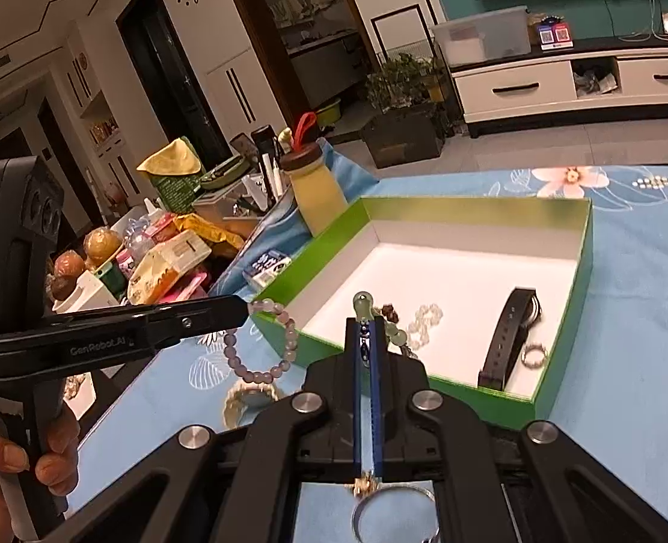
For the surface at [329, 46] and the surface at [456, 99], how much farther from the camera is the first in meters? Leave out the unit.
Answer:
1.35
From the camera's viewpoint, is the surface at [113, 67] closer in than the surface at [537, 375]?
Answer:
No.
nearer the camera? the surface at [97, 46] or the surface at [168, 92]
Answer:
surface at [97, 46]
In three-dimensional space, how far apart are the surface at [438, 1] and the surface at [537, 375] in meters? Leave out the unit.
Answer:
2.07
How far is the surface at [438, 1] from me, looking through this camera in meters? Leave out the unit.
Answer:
1.56
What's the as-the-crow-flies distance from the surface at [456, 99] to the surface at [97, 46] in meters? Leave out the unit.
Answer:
3.53
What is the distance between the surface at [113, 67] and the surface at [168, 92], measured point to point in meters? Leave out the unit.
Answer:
0.71
